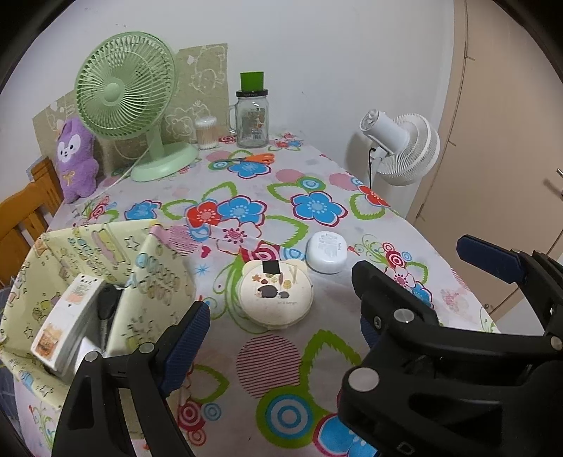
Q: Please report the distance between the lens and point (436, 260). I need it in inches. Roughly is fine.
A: 10 inches.
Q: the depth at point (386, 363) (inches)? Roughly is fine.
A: 2 inches.
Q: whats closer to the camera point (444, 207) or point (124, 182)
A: Point (124, 182).
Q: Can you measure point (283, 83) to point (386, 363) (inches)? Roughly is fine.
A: 26 inches.
